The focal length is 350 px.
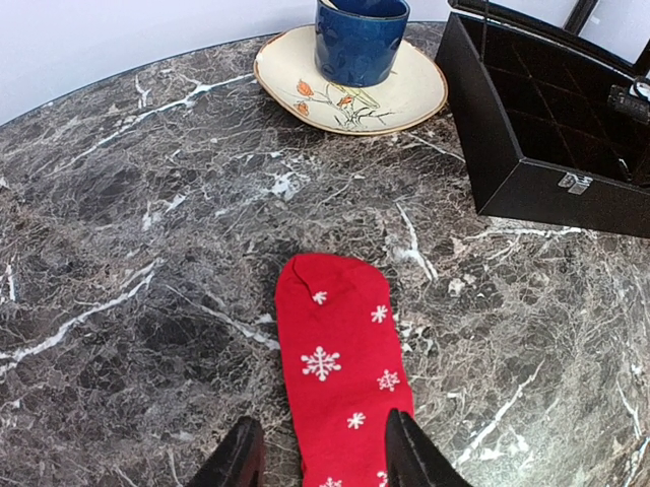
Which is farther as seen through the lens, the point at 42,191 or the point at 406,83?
the point at 406,83

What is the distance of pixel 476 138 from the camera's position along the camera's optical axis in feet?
0.94

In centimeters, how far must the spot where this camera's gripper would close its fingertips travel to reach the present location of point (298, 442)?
13.2

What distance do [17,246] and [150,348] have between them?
18.0cm

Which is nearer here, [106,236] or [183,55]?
[106,236]

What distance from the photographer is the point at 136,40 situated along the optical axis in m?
0.35

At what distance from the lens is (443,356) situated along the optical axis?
0.749 feet

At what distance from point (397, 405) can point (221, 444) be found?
164 millimetres

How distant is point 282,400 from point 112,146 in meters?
0.28

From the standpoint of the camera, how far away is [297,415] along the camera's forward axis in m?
0.20

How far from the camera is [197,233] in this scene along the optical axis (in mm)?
260

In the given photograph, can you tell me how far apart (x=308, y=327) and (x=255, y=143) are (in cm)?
17.4

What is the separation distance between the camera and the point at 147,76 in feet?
1.14

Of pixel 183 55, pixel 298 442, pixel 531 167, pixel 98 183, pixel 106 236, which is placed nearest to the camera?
pixel 298 442

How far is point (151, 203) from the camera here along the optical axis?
10.65 inches

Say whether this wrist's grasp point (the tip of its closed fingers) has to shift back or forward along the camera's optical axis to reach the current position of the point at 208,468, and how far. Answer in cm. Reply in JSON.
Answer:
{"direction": "back", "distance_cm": 3.0}

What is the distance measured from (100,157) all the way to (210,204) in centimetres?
13.9

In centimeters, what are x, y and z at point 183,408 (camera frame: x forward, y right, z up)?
(20.2, -8.8, -10.8)

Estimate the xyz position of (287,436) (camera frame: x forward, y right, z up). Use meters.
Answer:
(0.199, -0.018, -0.123)

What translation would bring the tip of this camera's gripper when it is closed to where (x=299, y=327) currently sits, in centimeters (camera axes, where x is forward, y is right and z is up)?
(13.3, -1.4, -0.2)

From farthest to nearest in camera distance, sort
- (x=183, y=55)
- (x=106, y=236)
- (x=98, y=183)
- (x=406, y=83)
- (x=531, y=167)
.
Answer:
(x=183, y=55), (x=406, y=83), (x=98, y=183), (x=106, y=236), (x=531, y=167)

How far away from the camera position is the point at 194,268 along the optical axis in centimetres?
24.8

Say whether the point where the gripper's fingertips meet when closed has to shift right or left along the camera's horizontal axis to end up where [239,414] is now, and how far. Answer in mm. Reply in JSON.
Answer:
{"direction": "left", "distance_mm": 52}

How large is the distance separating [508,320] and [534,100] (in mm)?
236

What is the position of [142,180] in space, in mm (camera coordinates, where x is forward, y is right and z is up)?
(281, -155, 58)

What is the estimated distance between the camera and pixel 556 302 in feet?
0.82
